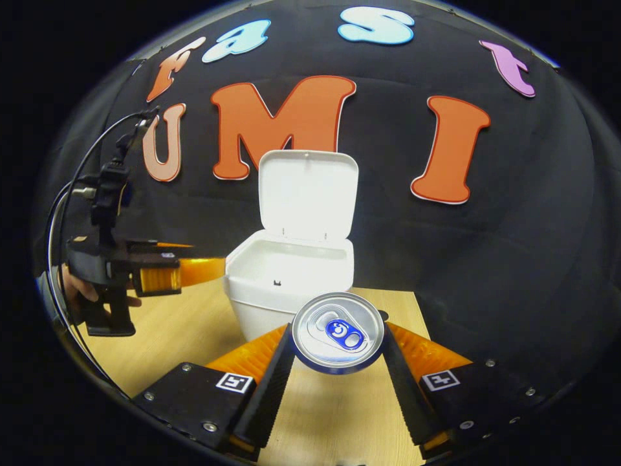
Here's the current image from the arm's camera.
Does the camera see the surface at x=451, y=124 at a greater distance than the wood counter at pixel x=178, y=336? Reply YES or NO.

NO

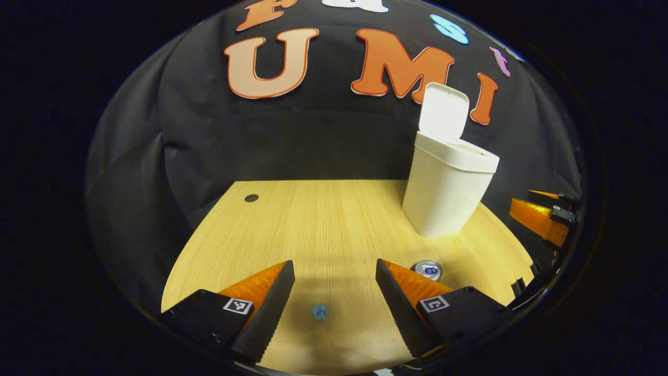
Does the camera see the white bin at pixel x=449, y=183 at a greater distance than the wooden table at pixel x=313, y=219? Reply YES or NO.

NO

